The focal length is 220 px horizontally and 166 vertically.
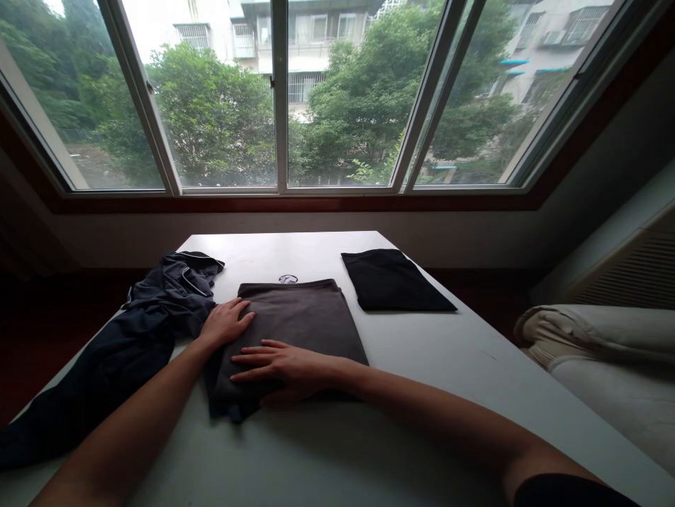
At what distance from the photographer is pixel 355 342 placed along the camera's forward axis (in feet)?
1.585

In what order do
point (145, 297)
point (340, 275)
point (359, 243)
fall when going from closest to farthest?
point (145, 297) → point (340, 275) → point (359, 243)

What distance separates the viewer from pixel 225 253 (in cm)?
79.9

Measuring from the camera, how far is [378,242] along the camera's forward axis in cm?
102.3

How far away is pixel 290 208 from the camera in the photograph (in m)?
1.492

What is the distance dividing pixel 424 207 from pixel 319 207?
76.0 centimetres

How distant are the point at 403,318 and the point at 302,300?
0.245m

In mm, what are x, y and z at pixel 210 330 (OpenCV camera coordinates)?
(-256, 212, 401)

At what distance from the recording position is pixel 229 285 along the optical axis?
24.43 inches

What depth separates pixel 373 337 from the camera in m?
0.512

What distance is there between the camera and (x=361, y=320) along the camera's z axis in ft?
1.840

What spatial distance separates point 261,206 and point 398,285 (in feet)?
3.662

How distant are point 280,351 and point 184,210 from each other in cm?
147.9

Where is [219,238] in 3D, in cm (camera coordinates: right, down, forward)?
(-56.3, -9.7, 95.3)

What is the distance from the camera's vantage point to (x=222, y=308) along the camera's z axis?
0.478 m

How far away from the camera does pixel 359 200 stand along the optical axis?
155.5 cm

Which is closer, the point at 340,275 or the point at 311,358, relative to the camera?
the point at 311,358

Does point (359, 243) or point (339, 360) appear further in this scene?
point (359, 243)

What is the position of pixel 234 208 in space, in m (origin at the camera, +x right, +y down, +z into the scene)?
(-0.685, -0.408, 1.357)

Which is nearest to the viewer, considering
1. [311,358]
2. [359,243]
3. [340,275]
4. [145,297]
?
[311,358]

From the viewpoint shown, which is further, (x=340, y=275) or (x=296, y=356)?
(x=340, y=275)

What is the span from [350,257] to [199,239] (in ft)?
2.302

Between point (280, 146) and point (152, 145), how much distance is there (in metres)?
0.718
